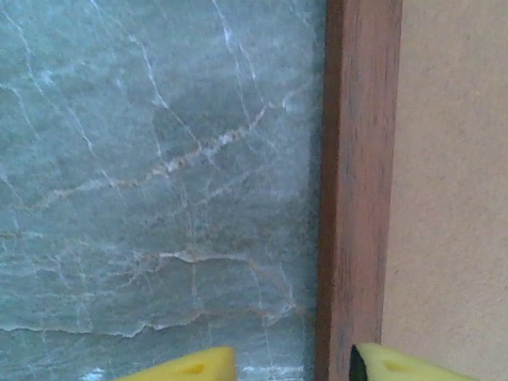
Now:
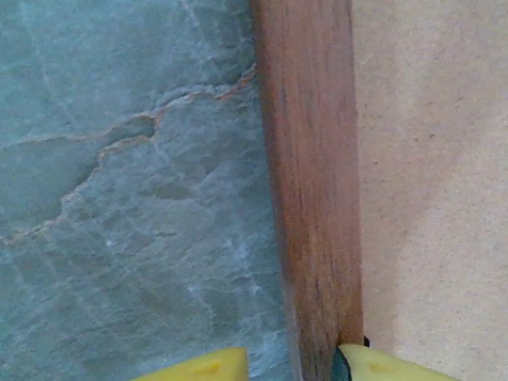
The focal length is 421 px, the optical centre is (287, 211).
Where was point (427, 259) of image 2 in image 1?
out of view
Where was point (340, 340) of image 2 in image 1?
on the gripper
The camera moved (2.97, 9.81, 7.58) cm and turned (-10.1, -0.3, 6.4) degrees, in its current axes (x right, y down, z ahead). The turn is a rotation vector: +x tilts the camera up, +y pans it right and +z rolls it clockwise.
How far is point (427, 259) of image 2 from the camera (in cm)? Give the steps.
Match in image 1: out of view, so can't triangulate
Depth: about 10.5 cm
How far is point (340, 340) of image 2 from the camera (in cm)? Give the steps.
Match in image 1: it moves with the camera, so can't triangulate
Depth: about 9.8 cm
